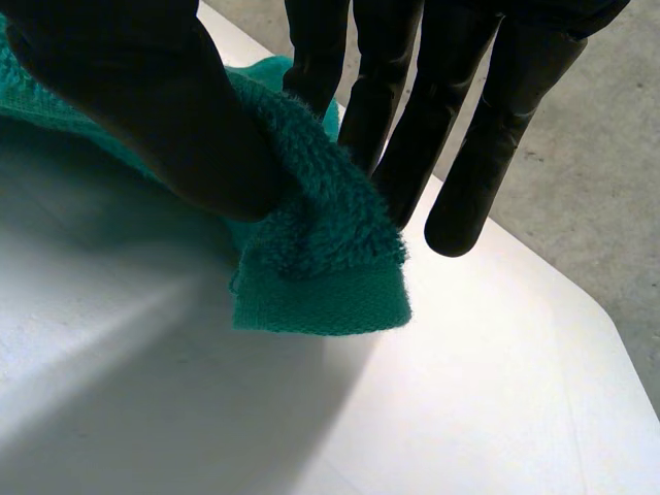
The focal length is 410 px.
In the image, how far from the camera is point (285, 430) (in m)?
0.166

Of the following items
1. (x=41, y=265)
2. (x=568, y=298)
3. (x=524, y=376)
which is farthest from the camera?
(x=568, y=298)

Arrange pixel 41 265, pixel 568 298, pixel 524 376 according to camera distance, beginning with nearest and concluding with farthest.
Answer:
pixel 41 265 < pixel 524 376 < pixel 568 298

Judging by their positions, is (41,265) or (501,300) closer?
(41,265)

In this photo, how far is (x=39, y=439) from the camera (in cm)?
12.1

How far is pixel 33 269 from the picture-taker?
158mm

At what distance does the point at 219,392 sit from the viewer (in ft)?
0.532

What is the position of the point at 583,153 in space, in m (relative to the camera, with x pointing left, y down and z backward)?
(-0.355, -0.126, -0.557)

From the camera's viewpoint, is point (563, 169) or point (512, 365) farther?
point (563, 169)

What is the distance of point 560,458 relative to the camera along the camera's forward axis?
0.842 ft

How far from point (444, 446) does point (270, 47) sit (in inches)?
25.99

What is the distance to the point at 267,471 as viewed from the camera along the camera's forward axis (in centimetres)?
15.0

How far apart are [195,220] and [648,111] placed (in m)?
0.584

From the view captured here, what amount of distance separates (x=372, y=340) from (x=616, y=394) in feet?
0.979

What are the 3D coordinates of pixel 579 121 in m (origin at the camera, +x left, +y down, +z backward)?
(-0.343, -0.167, -0.547)

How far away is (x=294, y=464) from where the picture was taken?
15.7 centimetres

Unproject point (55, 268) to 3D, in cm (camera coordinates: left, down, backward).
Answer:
(11.0, 1.0, -16.3)

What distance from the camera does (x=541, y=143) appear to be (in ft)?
1.880

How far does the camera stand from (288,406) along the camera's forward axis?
17.5cm

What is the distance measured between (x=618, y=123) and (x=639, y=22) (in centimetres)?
11.8

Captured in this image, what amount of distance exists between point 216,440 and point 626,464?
12.41 inches

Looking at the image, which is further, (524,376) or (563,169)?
(563,169)
